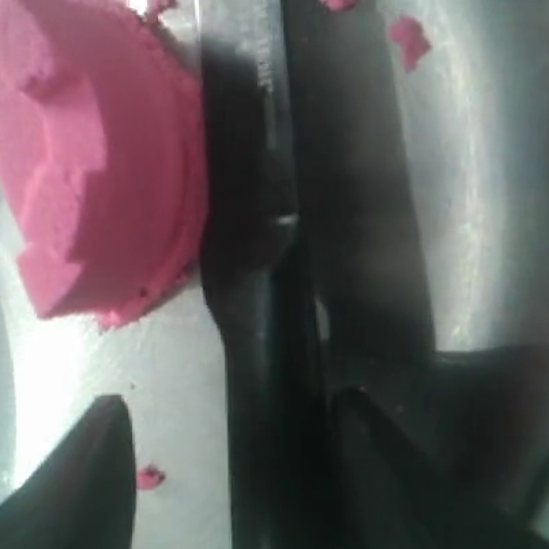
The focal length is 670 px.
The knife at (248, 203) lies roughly 5.0cm from the fingertips.
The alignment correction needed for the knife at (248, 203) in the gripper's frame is 0.5cm right and 4.9cm up.
